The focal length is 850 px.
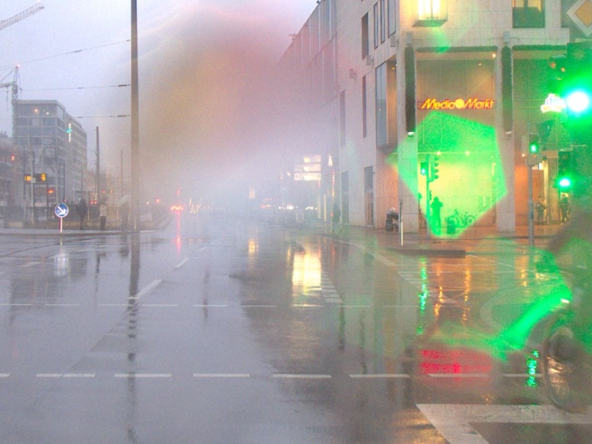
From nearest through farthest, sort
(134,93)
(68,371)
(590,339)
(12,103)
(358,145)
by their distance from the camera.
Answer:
1. (590,339)
2. (68,371)
3. (12,103)
4. (134,93)
5. (358,145)

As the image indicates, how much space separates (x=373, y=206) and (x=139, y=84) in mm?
15964

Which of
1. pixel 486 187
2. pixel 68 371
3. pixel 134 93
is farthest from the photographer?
pixel 486 187

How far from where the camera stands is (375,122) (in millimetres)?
51188

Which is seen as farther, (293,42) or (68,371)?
(293,42)

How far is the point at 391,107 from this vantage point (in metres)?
48.4

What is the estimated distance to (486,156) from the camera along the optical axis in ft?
172

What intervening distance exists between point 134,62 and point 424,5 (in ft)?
117

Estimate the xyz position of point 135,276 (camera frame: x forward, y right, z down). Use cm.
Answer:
(4464, -844, 277)

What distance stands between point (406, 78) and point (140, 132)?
46.9 ft

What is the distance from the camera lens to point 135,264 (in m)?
38.9

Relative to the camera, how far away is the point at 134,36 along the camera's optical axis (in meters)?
44.4

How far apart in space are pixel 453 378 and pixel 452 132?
1666 inches

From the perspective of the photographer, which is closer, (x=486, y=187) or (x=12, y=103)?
(x=12, y=103)

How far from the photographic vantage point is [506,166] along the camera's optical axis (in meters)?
45.6

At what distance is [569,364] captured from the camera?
18.3 feet

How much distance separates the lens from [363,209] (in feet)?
180

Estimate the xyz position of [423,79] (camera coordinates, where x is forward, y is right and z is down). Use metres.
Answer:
(48.53, 7.19, -7.70)

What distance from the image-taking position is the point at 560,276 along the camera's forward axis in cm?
583

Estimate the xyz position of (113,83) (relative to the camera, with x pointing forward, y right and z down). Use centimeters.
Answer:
(3827, -830, -604)

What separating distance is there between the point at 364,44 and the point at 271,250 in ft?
46.3

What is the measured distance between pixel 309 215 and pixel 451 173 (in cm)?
1005

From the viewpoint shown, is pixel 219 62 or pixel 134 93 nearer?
pixel 134 93
